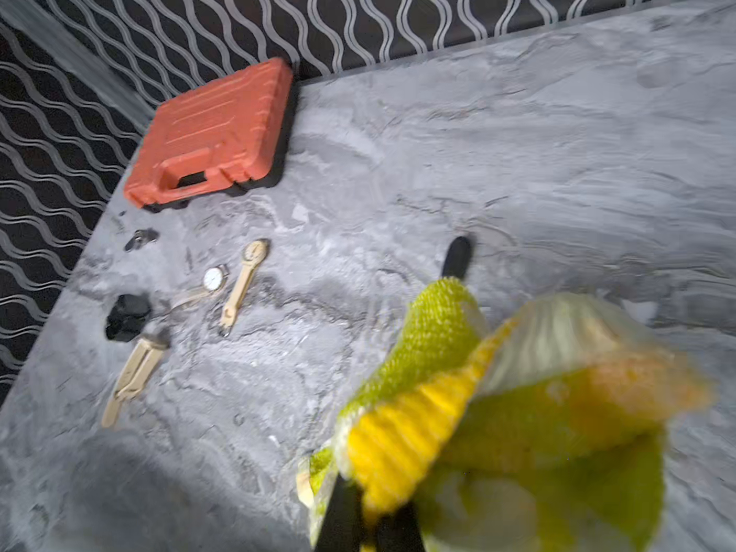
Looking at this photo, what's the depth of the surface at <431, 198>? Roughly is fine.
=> ~0.38 meters
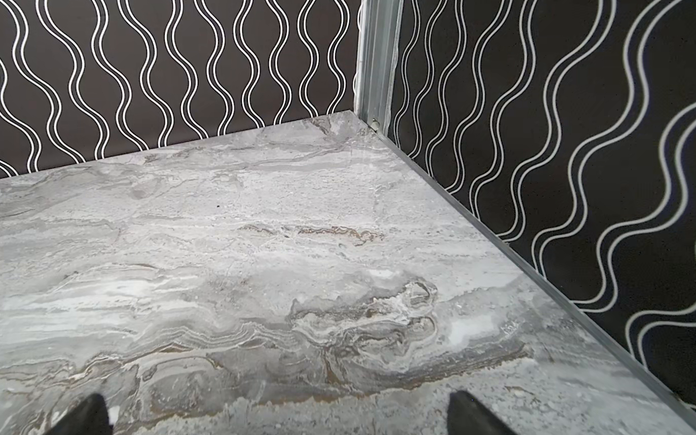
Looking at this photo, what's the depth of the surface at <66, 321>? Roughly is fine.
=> ~0.21 meters
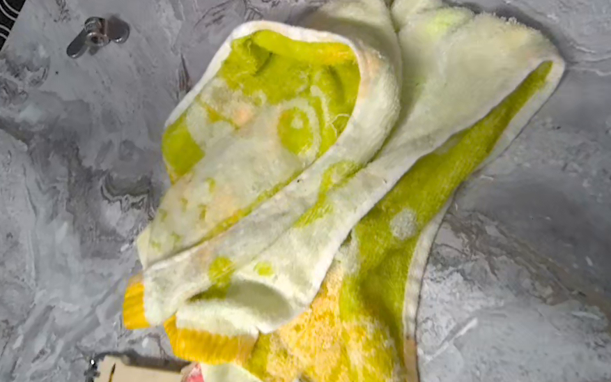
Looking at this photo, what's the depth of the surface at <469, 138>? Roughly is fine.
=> ~0.21 meters
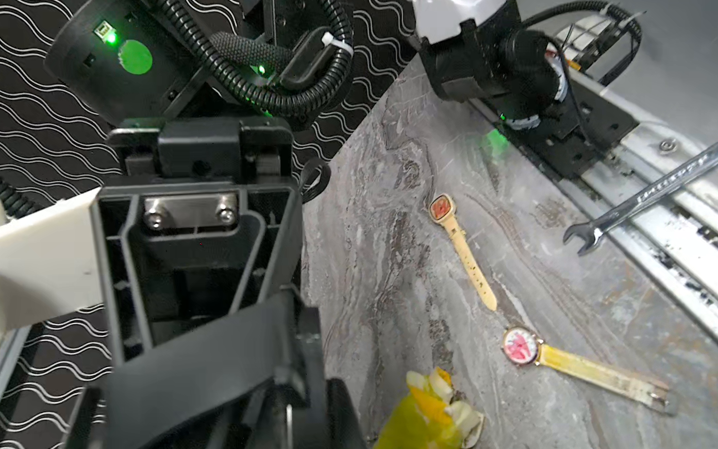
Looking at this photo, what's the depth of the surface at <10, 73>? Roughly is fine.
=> ~0.48 meters
